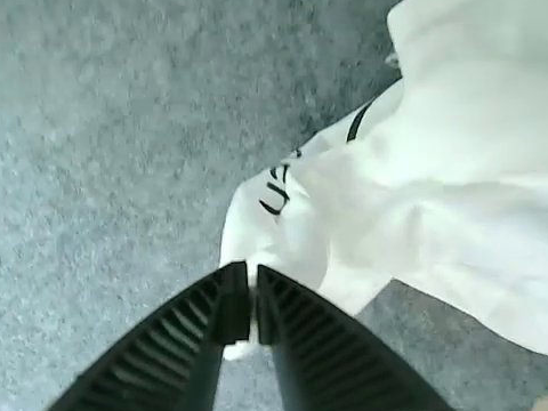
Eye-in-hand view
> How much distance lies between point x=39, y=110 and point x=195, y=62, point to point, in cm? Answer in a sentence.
As the crow flies, point x=39, y=110 to point x=195, y=62 is 10.6cm.
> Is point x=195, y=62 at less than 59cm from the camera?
Yes
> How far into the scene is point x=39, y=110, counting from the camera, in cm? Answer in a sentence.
Point x=39, y=110 appears at a camera distance of 30.1cm.
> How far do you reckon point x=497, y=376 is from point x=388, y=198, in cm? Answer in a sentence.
In the real scene, point x=497, y=376 and point x=388, y=198 are separated by 10.5cm, point to point.
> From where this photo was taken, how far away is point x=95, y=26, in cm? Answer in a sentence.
The z-distance from the camera to point x=95, y=26 is 28.0cm.
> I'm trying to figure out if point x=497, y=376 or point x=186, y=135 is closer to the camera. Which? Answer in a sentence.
Depth-wise, of point x=497, y=376 and point x=186, y=135, the nearer is point x=497, y=376.
